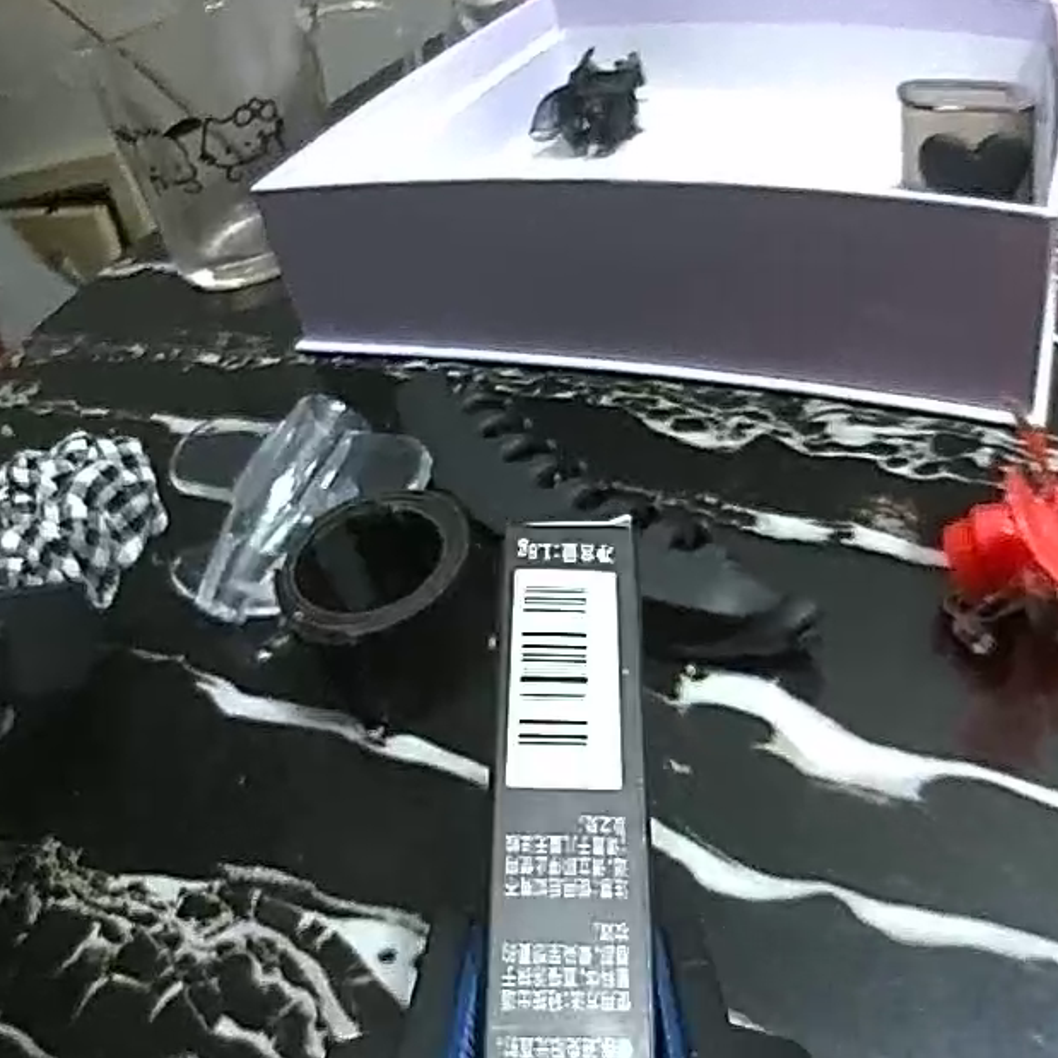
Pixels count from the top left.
Do you know how wide the barcode @ <564, 611> is (metres)?
0.013 m
Which is further into the scene, the red clip or the barcode @ <564, 611>?
the red clip
The red clip @ <1029, 542> from the barcode @ <564, 611>, distance (metres)?
0.096 m
